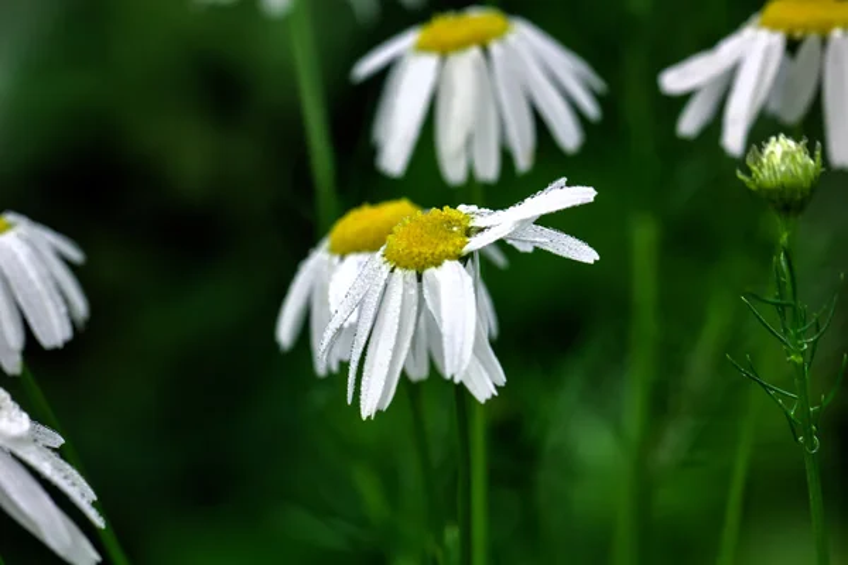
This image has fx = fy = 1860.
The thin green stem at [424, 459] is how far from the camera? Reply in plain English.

The distance from the camera to the thin green stem at [424, 459] is 22.7 centimetres.

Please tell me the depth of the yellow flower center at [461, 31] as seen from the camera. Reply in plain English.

The camera is separated from the yellow flower center at [461, 31] by 30.4 centimetres.

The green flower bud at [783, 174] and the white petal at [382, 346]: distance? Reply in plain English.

Between the green flower bud at [783, 174] and the white petal at [382, 346], the distance is 5.2 centimetres.

